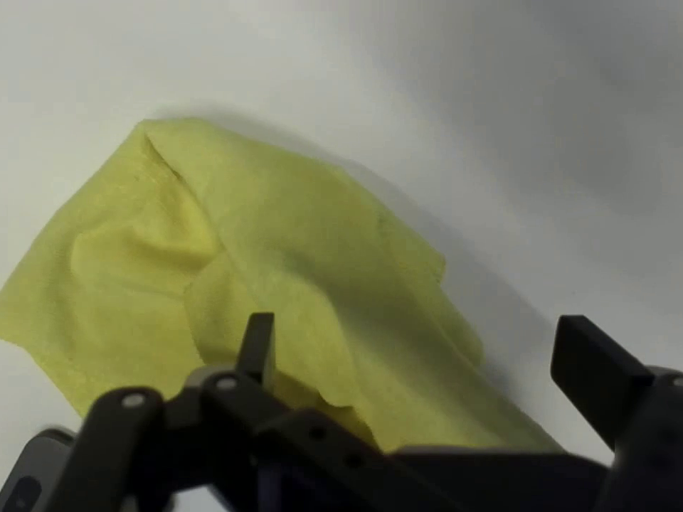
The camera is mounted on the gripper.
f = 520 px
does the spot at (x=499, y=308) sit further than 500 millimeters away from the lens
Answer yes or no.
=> no
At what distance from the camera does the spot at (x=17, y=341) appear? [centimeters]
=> approx. 24.1 centimeters
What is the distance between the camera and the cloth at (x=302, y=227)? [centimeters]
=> approx. 22.6 centimeters
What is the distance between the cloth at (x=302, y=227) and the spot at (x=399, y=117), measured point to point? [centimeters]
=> approx. 6.8 centimeters
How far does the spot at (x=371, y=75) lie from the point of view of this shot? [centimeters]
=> approx. 23.7 centimeters
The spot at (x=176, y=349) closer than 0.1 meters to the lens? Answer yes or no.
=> no
